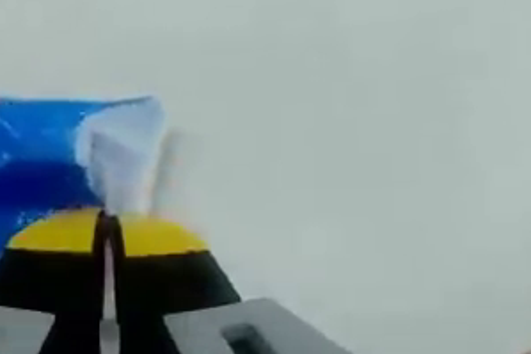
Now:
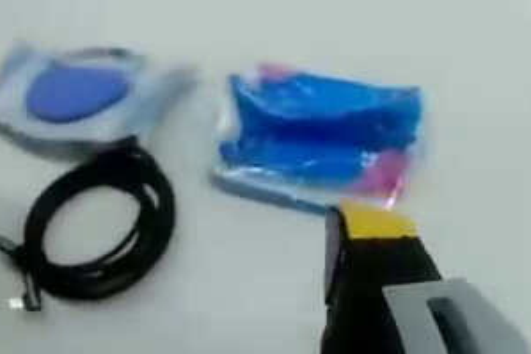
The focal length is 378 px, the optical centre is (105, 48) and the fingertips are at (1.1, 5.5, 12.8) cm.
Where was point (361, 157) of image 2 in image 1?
[19, 218]
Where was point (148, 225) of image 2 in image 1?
out of view
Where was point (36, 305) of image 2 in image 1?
out of view
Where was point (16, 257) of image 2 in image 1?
out of view
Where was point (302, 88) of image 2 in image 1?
[0, 122]
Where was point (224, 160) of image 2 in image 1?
out of view
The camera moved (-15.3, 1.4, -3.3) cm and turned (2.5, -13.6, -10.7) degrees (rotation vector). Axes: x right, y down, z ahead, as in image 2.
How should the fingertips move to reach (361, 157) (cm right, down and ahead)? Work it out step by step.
In image 1: (19, 218)
Lens distortion: too large to triangulate
Depth ≈ 17.3 cm
Right of the camera ≈ 14.6 cm
Down from the camera ≈ 6.2 cm
From the fingertips = (right, down, depth) − fingertips = (14.6, 6.2, 17.3) − (1.1, 5.5, 12.8) = (13.5, 0.7, 4.5) cm
Between the fingers? no
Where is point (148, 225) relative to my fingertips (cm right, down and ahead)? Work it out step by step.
In image 1: out of view, so can't triangulate
Depth ≈ 19.9 cm
Right of the camera ≈ 2.4 cm
Down from the camera ≈ 10.2 cm
From the fingertips = (right, down, depth) − fingertips = (2.4, 10.2, 19.9) − (1.1, 5.5, 12.8) = (1.3, 4.7, 7.1) cm
Between the fingers? no
